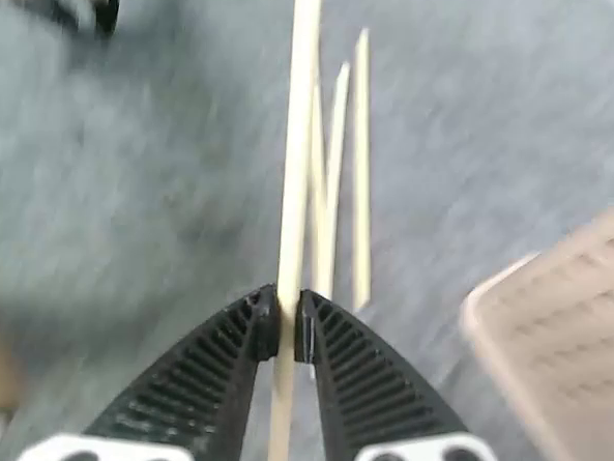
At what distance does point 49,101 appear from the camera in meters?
0.282

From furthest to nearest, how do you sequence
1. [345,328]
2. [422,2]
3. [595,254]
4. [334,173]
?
1. [422,2]
2. [334,173]
3. [595,254]
4. [345,328]

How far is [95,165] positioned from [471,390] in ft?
0.783

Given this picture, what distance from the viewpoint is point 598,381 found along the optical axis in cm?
18.8

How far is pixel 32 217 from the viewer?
0.252 m

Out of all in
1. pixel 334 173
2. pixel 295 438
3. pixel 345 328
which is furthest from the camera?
pixel 334 173

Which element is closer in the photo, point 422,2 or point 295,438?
point 295,438

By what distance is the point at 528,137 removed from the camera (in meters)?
0.319

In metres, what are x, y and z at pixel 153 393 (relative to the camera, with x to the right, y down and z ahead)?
(-0.029, 0.030, 0.089)

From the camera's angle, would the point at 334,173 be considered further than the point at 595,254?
Yes

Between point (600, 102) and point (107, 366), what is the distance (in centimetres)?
36.5

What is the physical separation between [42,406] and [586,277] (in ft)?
0.770

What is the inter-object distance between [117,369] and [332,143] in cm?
17.6

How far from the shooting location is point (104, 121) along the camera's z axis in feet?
0.920

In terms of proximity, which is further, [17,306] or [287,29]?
[287,29]

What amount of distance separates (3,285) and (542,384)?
0.267 m

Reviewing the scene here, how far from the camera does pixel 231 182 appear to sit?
0.903ft

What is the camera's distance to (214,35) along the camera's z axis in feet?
1.044

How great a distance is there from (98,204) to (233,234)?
7.6cm

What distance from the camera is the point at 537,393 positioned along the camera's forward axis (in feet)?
0.759

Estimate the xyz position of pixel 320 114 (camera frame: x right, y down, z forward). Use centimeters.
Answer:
(0.9, -7.5, 30.3)

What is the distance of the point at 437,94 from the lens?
0.323 meters

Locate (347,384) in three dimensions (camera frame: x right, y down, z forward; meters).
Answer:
(0.008, 0.031, 0.097)
